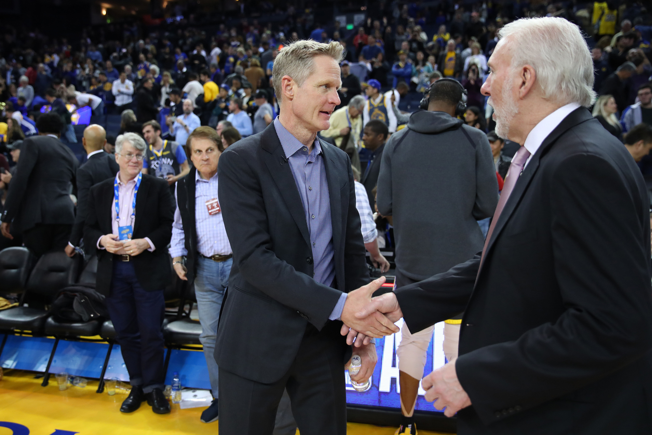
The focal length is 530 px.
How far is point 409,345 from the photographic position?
9.97 feet

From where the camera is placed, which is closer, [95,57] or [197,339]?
[197,339]

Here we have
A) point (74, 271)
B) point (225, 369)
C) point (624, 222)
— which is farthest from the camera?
point (74, 271)

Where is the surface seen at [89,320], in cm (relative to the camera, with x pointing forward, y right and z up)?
(427, -191, -83)

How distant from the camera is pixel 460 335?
1.39 m

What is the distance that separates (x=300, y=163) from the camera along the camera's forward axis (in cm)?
194

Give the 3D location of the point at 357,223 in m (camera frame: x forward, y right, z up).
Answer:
(2.13, 0.13, -0.02)

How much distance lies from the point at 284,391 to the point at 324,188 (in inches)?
43.2

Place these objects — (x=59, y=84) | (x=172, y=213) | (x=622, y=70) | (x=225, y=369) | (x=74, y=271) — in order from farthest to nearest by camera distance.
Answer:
1. (x=59, y=84)
2. (x=622, y=70)
3. (x=74, y=271)
4. (x=172, y=213)
5. (x=225, y=369)

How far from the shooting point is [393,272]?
4.01 metres

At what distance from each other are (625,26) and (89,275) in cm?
1154

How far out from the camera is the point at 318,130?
1.97 meters

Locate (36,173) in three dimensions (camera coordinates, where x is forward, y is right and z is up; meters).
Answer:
(5.20, -2.84, 0.43)

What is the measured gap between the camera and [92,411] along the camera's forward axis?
3.82m

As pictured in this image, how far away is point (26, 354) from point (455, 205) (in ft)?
12.7

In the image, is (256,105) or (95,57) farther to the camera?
(95,57)

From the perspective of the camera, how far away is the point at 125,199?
3.76m

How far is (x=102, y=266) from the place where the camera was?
3.67 meters

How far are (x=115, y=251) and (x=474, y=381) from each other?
2967mm

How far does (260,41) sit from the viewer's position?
62.4ft

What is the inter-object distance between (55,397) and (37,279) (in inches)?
48.4

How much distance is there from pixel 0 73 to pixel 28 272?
50.1 ft

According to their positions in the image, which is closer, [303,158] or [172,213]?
[303,158]
